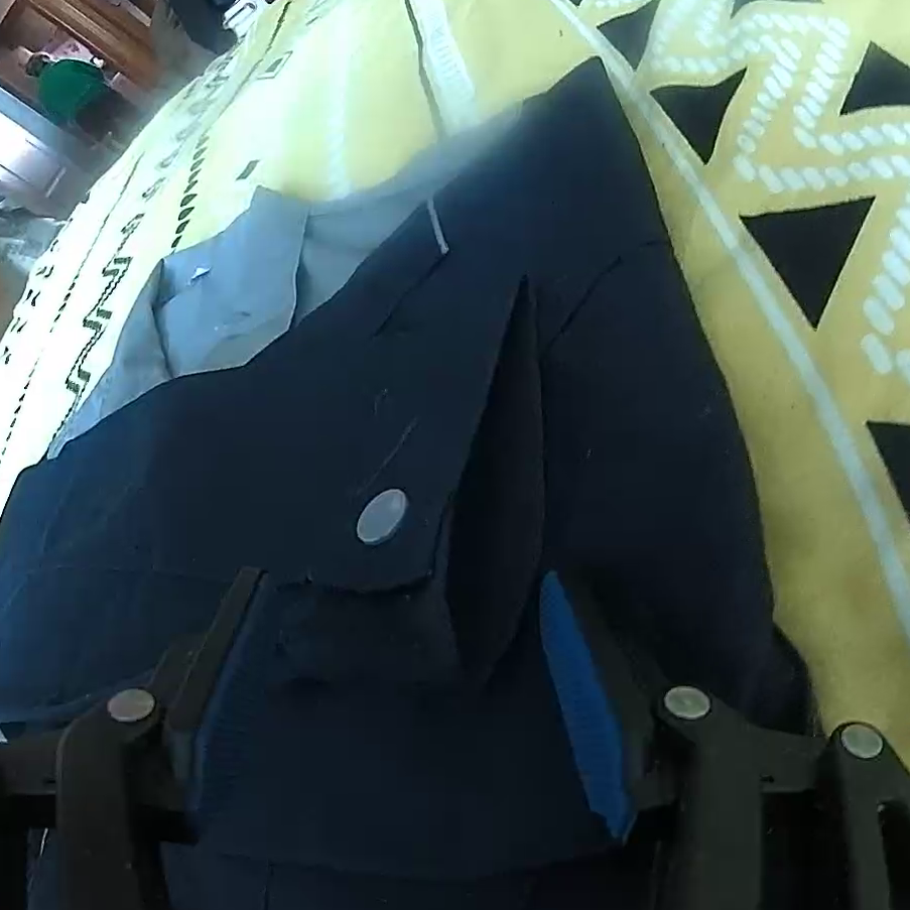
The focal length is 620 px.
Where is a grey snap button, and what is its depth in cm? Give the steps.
Pixel: (382, 517)
Edges: (359, 540), (406, 493)
Apparent span = √((406 − 359)² + (540 − 493)²) = 66 px
Actual span ≈ 1.6 cm
Distance = focal length × actual span / apparent span = 620 × 1.6 / 66 = 15.0 cm
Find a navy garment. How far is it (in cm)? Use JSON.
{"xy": [310, 421], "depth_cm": 18.9}
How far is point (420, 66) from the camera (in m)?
0.29
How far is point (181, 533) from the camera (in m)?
0.20
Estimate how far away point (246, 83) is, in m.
0.57
